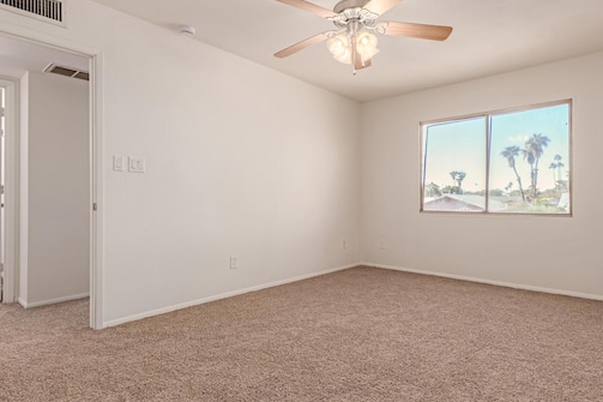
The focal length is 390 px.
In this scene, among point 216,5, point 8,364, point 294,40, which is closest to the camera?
point 8,364

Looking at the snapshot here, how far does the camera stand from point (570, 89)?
3.93 meters

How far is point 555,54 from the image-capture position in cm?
380

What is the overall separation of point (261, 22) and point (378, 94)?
250cm

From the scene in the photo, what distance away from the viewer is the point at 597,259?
3780mm

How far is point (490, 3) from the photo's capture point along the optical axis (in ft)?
9.25

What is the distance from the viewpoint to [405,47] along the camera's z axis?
144 inches

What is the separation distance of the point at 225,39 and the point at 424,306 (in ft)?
9.91

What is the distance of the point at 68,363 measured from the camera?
2.31 m

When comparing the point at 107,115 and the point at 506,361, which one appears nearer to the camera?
the point at 506,361

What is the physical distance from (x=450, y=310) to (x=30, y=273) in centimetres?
384

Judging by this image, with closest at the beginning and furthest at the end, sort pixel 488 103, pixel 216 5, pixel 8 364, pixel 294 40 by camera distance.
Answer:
pixel 8 364 < pixel 216 5 < pixel 294 40 < pixel 488 103

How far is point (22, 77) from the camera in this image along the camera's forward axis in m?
3.76

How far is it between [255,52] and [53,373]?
3.08 meters

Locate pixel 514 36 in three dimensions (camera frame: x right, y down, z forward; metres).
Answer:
(1.89, -1.45, 3.40)

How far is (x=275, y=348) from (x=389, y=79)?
11.2 feet

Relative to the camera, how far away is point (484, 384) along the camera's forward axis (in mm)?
2043

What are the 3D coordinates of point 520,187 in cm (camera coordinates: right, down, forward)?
(244, -15, 431)

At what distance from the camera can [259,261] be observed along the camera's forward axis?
420 cm

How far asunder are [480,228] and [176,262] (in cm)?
341

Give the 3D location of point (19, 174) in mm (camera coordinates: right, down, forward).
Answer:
(-2747, -259, 3783)

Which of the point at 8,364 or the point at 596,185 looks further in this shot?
the point at 596,185

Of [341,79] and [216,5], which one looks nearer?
[216,5]
